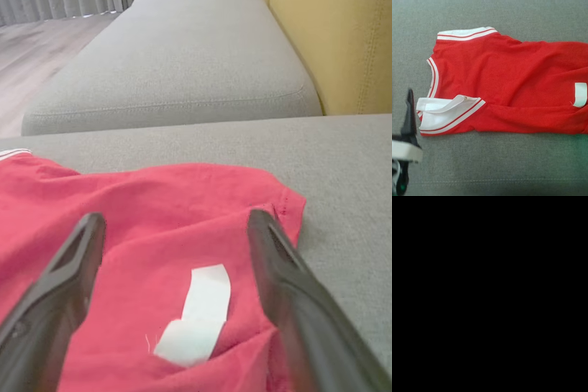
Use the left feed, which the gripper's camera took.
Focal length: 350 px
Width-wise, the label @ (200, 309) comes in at 0.024 metres.
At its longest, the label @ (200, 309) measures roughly 0.061 metres.
